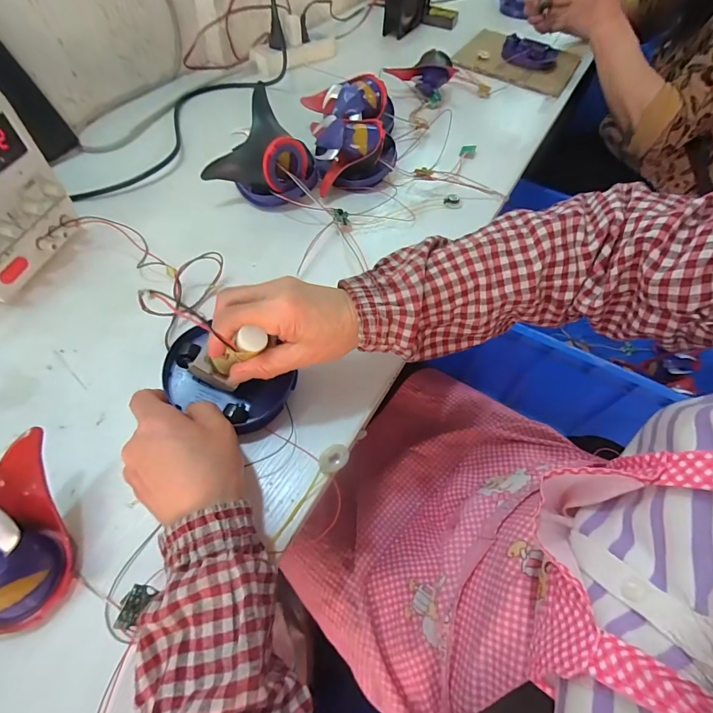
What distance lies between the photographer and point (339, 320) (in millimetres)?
281

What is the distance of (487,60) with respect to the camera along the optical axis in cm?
77.3

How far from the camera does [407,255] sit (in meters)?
0.322

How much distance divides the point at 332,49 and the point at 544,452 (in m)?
0.804

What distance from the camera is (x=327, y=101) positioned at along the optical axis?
538mm

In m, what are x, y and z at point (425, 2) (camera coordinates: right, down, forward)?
(0.150, -0.769, 0.838)

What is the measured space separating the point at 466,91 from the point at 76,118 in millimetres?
623

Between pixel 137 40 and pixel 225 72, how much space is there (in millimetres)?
139

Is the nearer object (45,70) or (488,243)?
(488,243)

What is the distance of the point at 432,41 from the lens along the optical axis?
868 mm

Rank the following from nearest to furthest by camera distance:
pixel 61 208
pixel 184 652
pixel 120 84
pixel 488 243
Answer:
pixel 184 652 < pixel 488 243 < pixel 61 208 < pixel 120 84

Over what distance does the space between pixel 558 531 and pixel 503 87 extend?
2.532 feet

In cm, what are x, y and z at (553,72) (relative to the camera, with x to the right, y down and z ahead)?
(39.7, -57.1, 77.6)

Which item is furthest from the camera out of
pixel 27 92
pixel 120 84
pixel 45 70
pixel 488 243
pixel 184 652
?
pixel 120 84

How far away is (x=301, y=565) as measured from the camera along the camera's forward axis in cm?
46.4

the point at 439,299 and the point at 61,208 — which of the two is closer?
the point at 439,299

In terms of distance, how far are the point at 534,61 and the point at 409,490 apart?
2.784 feet

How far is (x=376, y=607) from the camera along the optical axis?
1.328ft

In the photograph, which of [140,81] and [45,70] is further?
[140,81]

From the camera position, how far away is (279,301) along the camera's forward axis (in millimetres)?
264

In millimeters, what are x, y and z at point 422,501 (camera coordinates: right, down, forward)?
(86, 189, 502)

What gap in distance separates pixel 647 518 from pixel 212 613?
0.858 ft

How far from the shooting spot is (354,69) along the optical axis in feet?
2.473
